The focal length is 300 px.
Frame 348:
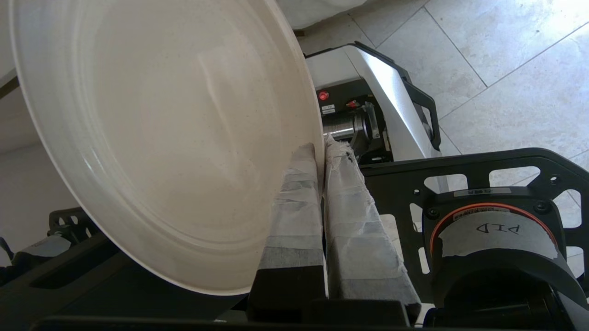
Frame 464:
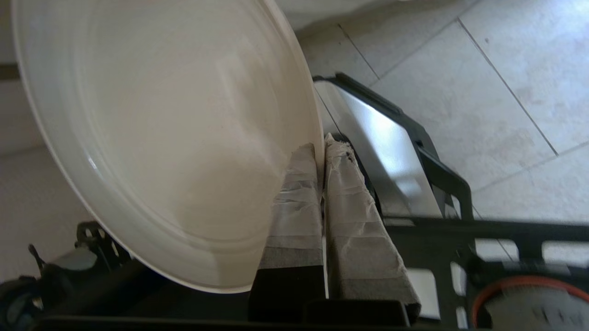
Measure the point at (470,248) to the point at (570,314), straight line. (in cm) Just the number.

7.4

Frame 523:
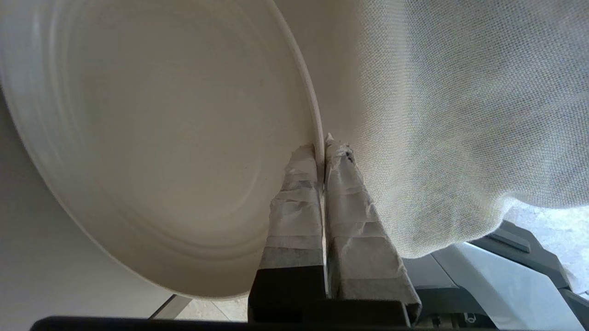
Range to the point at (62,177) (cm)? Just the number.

19.1

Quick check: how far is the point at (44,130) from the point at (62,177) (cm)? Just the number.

3.1

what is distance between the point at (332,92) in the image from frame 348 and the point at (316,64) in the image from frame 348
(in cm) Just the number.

9.7

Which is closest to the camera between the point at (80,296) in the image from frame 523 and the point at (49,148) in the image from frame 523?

point at (49,148) in the image from frame 523

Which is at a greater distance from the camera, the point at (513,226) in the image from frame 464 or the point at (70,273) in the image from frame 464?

point at (70,273) in the image from frame 464

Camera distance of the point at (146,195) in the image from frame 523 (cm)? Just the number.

20.3

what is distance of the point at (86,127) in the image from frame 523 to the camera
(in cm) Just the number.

19.2

